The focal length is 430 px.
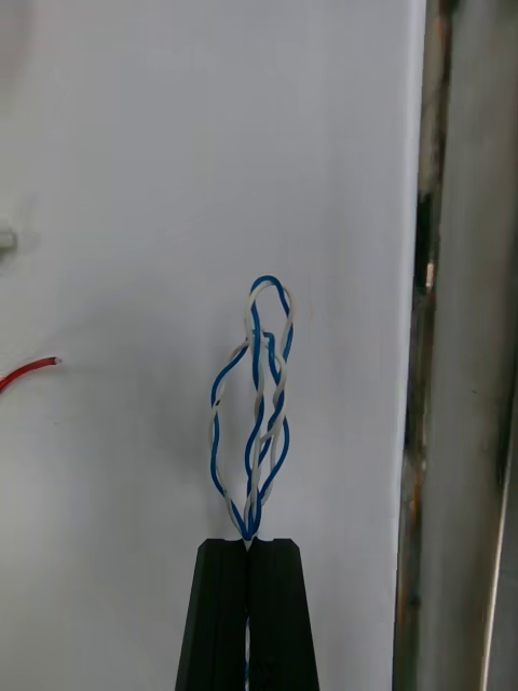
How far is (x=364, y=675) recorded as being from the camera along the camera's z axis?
0.147 m

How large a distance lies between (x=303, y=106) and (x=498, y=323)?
0.070 m

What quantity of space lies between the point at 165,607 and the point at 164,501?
3.8 centimetres

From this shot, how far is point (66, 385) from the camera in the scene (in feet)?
0.380

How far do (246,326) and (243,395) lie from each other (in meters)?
0.020

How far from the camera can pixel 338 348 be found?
11.9cm

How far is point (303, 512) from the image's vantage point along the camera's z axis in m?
0.131

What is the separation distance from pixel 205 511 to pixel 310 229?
3.42 inches

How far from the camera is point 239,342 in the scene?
0.383 ft

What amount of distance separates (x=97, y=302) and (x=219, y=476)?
6.0 centimetres

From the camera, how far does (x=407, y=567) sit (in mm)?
136

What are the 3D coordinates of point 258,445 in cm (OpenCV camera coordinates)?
(0.3, 2.9, 12.4)

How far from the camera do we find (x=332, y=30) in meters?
0.101

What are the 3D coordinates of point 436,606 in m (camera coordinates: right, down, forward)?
(0.057, 0.080, 0.128)

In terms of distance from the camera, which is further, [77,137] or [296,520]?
[296,520]

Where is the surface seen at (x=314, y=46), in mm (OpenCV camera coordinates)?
(16, -72, 101)

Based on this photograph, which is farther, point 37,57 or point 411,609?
point 411,609

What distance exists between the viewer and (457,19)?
3.88 inches

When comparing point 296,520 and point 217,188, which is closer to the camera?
point 217,188

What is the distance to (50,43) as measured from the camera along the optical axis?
0.319 ft
